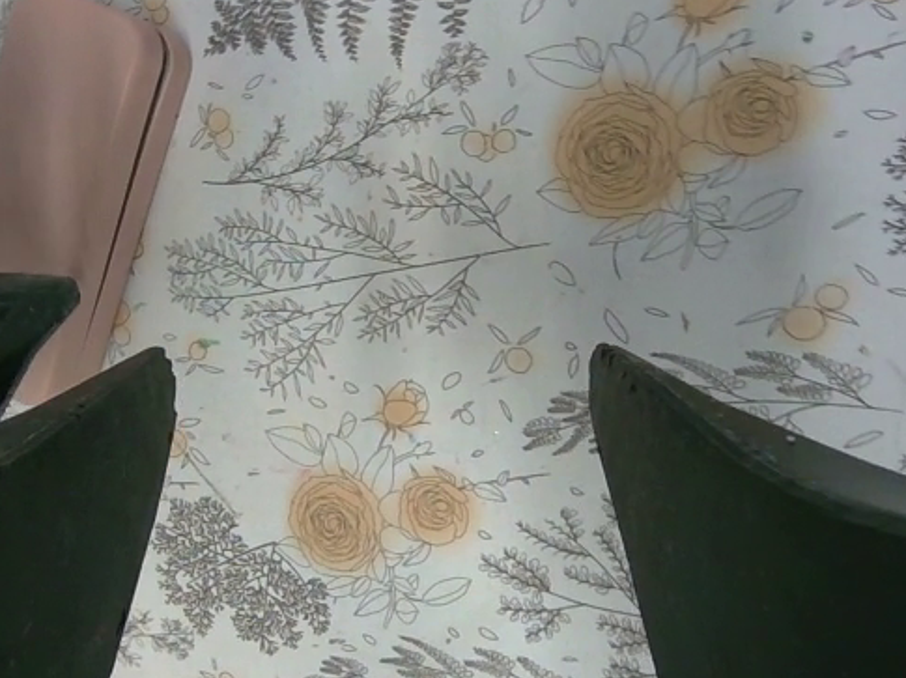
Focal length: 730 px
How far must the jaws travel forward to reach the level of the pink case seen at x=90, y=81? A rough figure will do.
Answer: 16 centimetres.
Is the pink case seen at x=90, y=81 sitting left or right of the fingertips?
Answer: Left for the pink case seen at x=90, y=81.
